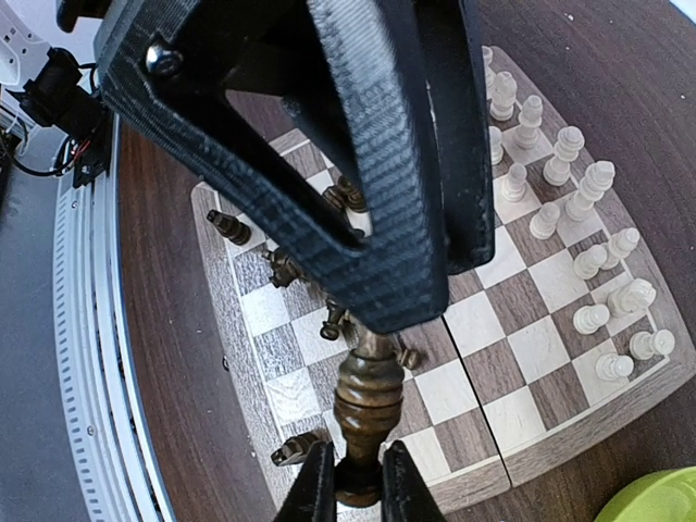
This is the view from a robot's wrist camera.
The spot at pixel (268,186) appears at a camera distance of 6.1 cm.
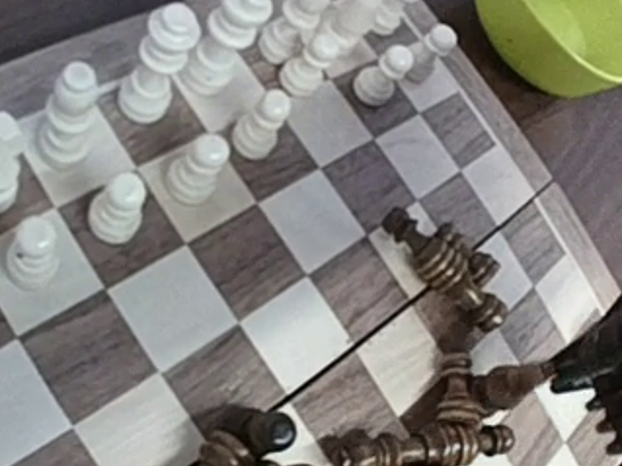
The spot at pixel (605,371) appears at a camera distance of 12.1 cm.
